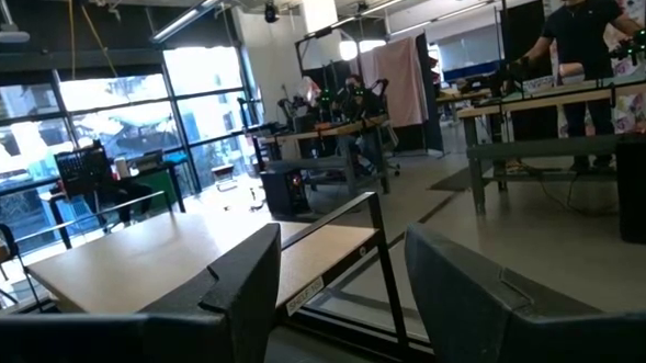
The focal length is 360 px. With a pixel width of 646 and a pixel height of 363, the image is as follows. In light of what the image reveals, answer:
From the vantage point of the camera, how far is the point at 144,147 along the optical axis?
4.054 metres

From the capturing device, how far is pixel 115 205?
10.091 ft

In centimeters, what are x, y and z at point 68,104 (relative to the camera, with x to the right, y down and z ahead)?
(-269.9, -81.5, 371.0)

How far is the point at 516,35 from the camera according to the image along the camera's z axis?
97.95 inches

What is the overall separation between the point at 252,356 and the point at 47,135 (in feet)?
14.900

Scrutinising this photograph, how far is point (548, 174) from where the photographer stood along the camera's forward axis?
246.7 cm

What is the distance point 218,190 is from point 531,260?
10.844 ft

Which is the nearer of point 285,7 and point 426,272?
point 426,272

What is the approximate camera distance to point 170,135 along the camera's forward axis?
421.7 cm

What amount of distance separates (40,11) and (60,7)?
7.63 inches

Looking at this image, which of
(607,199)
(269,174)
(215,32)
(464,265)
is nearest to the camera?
(464,265)

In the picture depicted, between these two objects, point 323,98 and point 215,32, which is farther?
point 215,32

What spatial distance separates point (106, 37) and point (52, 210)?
1.949m

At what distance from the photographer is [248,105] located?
15.000 ft

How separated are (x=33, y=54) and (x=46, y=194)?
4.700ft

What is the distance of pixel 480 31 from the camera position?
4.408 meters

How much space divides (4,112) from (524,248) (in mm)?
4643

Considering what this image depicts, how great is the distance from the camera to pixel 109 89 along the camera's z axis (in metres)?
3.900

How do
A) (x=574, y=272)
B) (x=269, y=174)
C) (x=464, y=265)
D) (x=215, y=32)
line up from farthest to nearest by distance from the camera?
(x=215, y=32), (x=269, y=174), (x=574, y=272), (x=464, y=265)

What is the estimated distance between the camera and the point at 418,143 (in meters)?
3.925

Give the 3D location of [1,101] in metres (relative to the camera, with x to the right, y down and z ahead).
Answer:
(-3.152, -0.785, 3.419)

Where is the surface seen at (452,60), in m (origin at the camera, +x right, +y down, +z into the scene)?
(1.668, -1.556, 4.610)

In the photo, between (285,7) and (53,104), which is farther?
(285,7)
